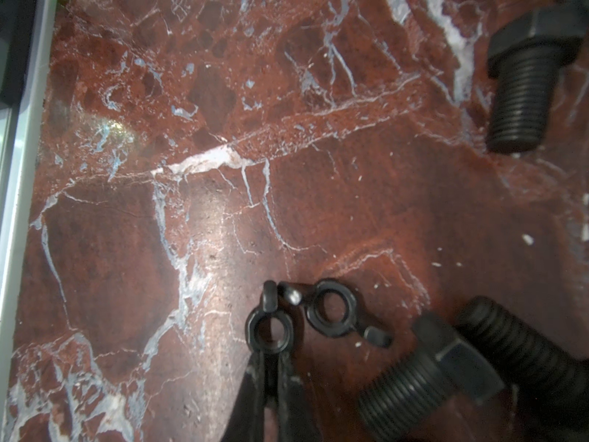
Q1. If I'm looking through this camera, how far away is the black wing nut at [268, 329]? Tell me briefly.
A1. Roughly 10.4 centimeters from the viewpoint.

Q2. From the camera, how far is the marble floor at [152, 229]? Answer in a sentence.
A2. Its depth is about 11.9 centimeters.

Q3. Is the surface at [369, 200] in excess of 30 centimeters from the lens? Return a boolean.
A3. false

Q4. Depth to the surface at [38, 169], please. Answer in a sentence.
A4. It's 13.5 centimeters away.

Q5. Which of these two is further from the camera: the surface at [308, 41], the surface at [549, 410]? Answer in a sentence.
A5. It would be the surface at [308, 41].

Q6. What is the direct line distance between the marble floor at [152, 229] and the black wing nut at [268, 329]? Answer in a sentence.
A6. That's roughly 7.3 centimeters.

